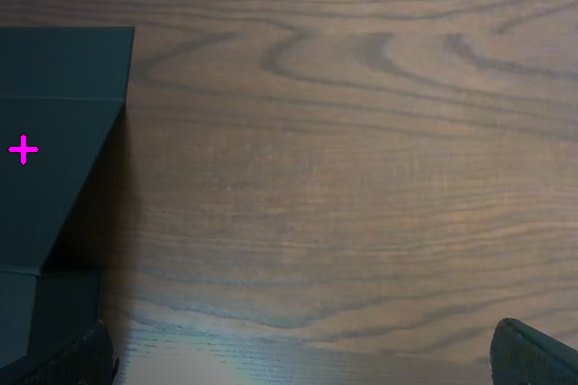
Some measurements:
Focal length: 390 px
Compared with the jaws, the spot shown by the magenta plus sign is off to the left.
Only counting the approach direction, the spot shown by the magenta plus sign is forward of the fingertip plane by 10.9 inches.
